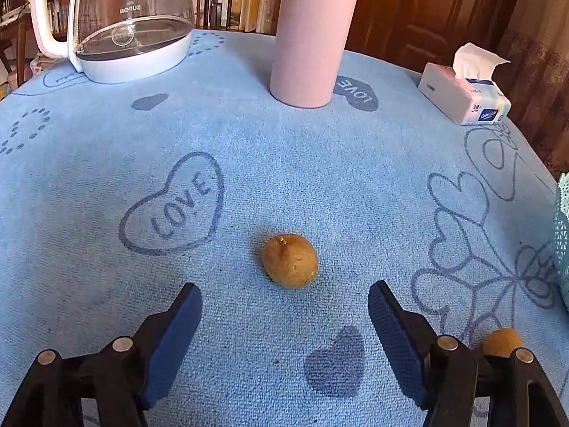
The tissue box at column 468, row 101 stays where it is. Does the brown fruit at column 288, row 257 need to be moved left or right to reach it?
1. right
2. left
1
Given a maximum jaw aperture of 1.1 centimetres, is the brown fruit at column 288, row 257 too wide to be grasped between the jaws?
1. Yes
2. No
1
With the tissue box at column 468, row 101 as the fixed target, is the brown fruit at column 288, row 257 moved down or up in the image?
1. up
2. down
1
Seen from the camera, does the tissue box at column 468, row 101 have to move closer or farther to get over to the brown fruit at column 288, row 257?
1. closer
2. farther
1
